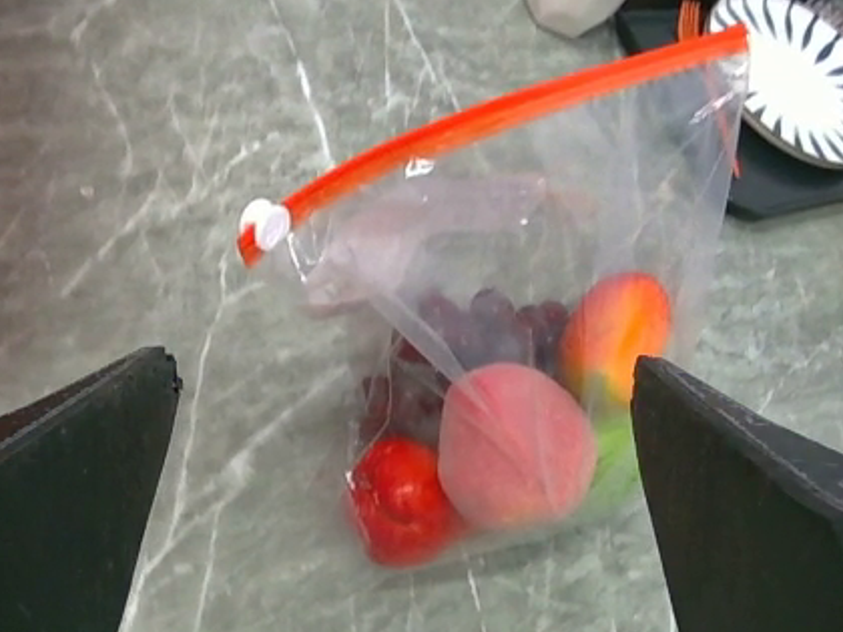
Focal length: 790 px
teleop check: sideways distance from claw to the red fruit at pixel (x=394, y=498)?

Left by 13 millimeters.

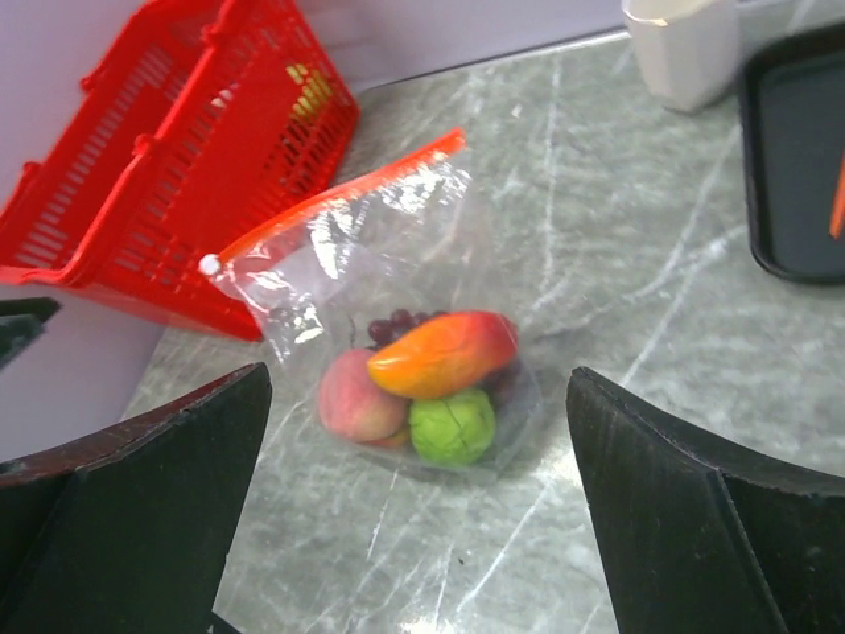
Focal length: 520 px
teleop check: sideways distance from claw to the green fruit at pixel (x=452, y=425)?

Right by 19 millimeters.

